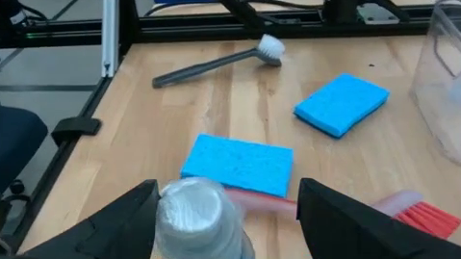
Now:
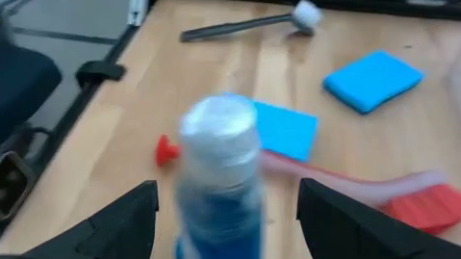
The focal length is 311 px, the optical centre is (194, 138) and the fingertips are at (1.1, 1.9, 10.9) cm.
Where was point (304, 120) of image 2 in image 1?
[280, 154]
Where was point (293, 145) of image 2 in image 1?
[270, 182]
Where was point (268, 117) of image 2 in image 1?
[244, 155]
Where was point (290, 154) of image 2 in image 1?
[268, 191]
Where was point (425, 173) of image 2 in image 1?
[404, 192]
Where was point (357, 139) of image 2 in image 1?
[333, 164]
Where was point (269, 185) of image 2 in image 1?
[252, 226]
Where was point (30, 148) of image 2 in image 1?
[8, 217]
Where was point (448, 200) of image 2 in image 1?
[428, 219]
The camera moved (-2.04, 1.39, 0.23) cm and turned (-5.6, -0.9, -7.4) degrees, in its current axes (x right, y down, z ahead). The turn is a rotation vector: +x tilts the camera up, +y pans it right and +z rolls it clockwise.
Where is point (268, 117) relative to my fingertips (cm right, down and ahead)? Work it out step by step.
In image 1: (244, 155)
Lens distortion: small
Without the rotation = (244, 155) rotated by (5.6, 0.9, 7.4) degrees = (248, 131)
Disparity in x = 248 - 268 = -20 px
Pixels from centre = 248 - 194 = 54 px
Depth = (focal length * move right - pixels from centre * move ahead) / disparity = (311 * (-2.04) - 54 * 0.23) / (-20) = (-634.44 - 12.42) / (-20) = -646.86 / (-20) = 32.3 cm
Right of the camera = (x - centre x) * depth / focal length = (268 - 194) * 32.3 / 311 = 7.7 cm
Down from the camera = (y - centre y) * depth / focal length = (117 - 138) * 32.3 / 311 = -2.2 cm
Offset = (right, down, depth) - fingertips = (7.7, -2.2, 32.3) - (1.1, 1.9, 10.9) = (6.6, -4.1, 21.4) cm
Would the fingertips close on that exact spot? no
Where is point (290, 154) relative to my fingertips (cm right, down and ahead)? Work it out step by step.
In image 1: (268, 191)
Lens distortion: small
Without the rotation = (268, 191) rotated by (5.6, 0.9, 7.4) degrees = (267, 170)
Disparity in x = 267 - 290 = -23 px
Pixels from centre = 267 - 194 = 73 px
Depth = (focal length * move right - pixels from centre * move ahead) / disparity = (311 * (-2.04) - 73 * 0.23) / (-23) = (-634.44 - 16.79) / (-23) = -651.23 / (-23) = 28.3 cm
Right of the camera = (x - centre x) * depth / focal length = (290 - 194) * 28.3 / 311 = 8.7 cm
Down from the camera = (y - centre y) * depth / focal length = (154 - 138) * 28.3 / 311 = 1.5 cm
Offset = (right, down, depth) - fingertips = (8.7, 1.5, 28.3) - (1.1, 1.9, 10.9) = (7.6, -0.4, 17.4) cm
Would the fingertips close on that exact spot? no
